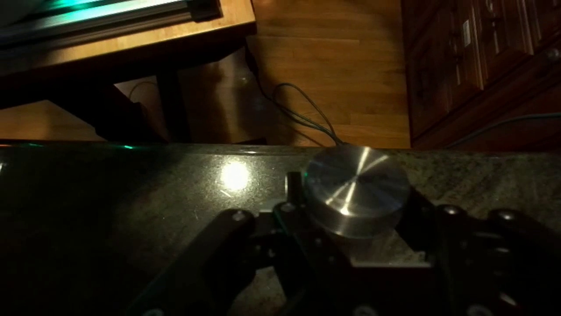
Of the steel-lidded spice bottle at pixel (x=359, y=192) and the spot at (x=265, y=173), the one with the larger depth is the spot at (x=265, y=173).
Of the spot at (x=333, y=45) and the spot at (x=250, y=26), the one with the larger depth is the spot at (x=333, y=45).
Of the spot at (x=208, y=29) and the spot at (x=331, y=106), the one with the larger depth is the spot at (x=331, y=106).
Measured from the camera, the spot at (x=221, y=102) is 1346 millimeters away.
